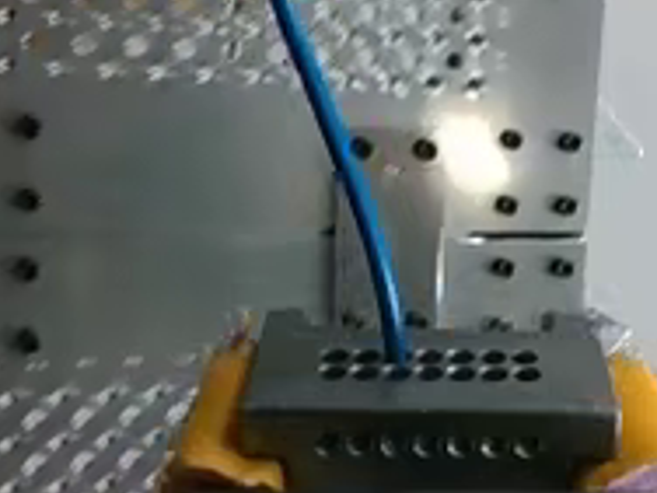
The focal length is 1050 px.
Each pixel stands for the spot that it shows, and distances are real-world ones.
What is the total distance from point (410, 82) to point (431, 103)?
14 mm

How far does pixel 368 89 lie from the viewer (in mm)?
469

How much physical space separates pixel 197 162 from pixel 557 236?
172 mm

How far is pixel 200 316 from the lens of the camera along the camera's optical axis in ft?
1.554

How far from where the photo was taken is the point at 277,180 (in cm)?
46.9

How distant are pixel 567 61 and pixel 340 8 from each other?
109 millimetres

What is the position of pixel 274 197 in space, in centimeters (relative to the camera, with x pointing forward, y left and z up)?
(47.0, 2.4, 2.2)

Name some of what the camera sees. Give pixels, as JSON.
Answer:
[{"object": "connector", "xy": [424, 393]}]

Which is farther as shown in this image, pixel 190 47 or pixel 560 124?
pixel 560 124

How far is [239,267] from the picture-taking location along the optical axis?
472 mm

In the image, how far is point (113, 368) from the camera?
1.545 feet

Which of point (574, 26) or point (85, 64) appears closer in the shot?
point (85, 64)

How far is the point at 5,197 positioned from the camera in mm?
452

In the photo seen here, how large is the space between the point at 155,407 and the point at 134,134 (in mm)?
121

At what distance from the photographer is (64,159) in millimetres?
453

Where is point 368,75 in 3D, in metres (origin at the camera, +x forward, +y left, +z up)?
(0.468, -0.018, 0.077)

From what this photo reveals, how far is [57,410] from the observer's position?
470 millimetres
